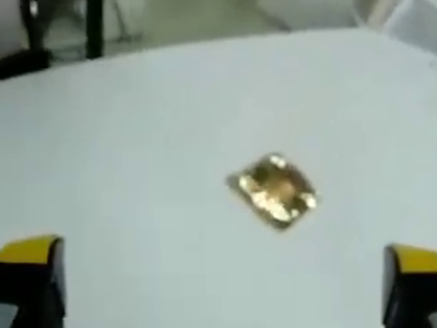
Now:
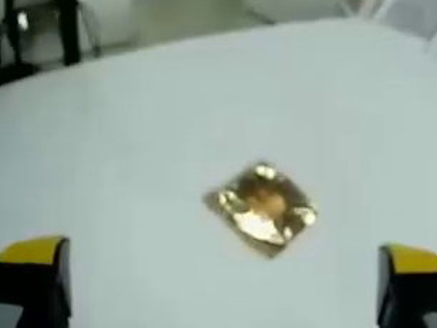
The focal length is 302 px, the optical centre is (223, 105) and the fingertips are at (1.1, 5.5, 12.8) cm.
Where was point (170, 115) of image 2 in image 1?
[196, 108]
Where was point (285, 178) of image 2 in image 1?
[294, 167]
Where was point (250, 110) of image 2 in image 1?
[266, 108]
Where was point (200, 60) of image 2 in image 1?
[222, 60]
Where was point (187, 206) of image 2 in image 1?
[208, 188]
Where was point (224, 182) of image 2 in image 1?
[243, 168]
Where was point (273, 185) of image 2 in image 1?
[284, 173]
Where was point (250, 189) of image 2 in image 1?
[265, 175]
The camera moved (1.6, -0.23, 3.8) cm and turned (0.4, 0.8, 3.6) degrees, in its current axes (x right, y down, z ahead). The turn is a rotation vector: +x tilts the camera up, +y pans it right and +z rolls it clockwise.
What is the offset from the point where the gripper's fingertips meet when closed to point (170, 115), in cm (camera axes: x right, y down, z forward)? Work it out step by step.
In image 1: (196, 108)
Lens distortion: small
With the camera's turn undone = (196, 108) rotated by (-0.4, -0.8, -3.6) degrees = (192, 112)
Shift in x = 192 - 170 = 22 px
Pixels from centre = 192 - 223 = -31 px
Depth = (focal length × move right - pixels from centre × move ahead) / shift = (302 × 1.6 - (-31) × 3.8) / 22 = (483.2 - (-117.8)) / 22 = 601 / 22 = 27.3 cm
Right of the camera = (x - centre x) × depth / focal length = (170 - 223) × 27.3 / 302 = -4.8 cm
Down from the camera = (y - centre y) × depth / focal length = (115 - 105) × 27.3 / 302 = 0.9 cm
From the fingertips = (right, down, depth) - fingertips = (-4.8, 0.9, 27.3) - (1.1, 5.5, 12.8) = (-5.9, -4.6, 14.5) cm
Would the fingertips close on that exact spot? no
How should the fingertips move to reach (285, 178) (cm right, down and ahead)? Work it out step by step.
In image 1: (294, 167)
Lens distortion: small
With the camera's turn undone = (294, 167) rotated by (-0.4, -0.8, -3.6) degrees = (293, 165)
Shift in y = 165 - 178 = -13 px
Pixels from centre = 165 - 105 = 60 px
Depth = (focal length × move down - pixels from centre × move ahead) / shift = (302 × (-0.23) - 60 × 3.8) / (-13) = (-69.46 - 228) / (-13) = -297.46 / (-13) = 22.9 cm
Right of the camera ≈ 4.9 cm
Down from the camera ≈ 5.7 cm
From the fingertips = (right, down, depth) - fingertips = (4.9, 5.7, 22.9) - (1.1, 5.5, 12.8) = (3.8, 0.2, 10.1) cm
Would the fingertips close on that exact spot? no
